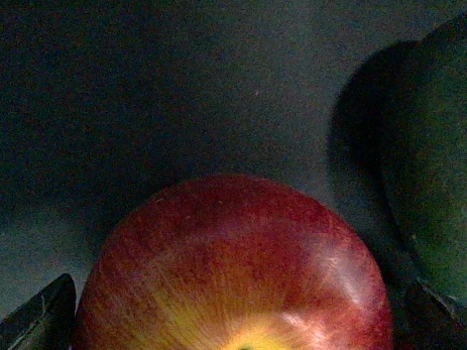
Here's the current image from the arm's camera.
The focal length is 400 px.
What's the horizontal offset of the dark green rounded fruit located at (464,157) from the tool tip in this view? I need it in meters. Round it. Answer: 0.06 meters to the right
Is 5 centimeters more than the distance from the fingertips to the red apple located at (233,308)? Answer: Yes
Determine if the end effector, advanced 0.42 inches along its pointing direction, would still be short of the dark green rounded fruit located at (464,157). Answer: Yes
